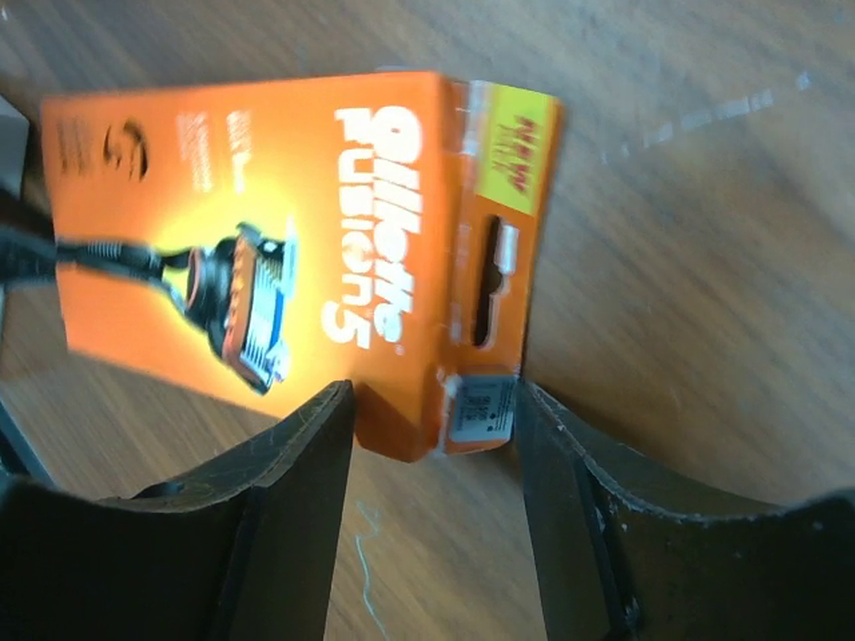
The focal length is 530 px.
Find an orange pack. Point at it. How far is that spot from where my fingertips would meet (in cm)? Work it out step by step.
Where the fingertips would meet: at (433, 392), depth ≈ 14.9 cm
Orange pack: at (269, 241), depth ≈ 15.4 cm
Ahead = object depth − fingertip depth = 15.4 − 14.9 = 0.5 cm
Right of the fingertips ≈ -4.8 cm
Down from the fingertips ≈ -4.4 cm
Total distance = √(ahead² + right² + down²) = √(0.5² + (-4.8)² + (-4.4)²) = 6.5 cm
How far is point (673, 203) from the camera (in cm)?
12.6
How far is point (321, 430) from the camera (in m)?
0.107
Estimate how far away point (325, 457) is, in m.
0.110
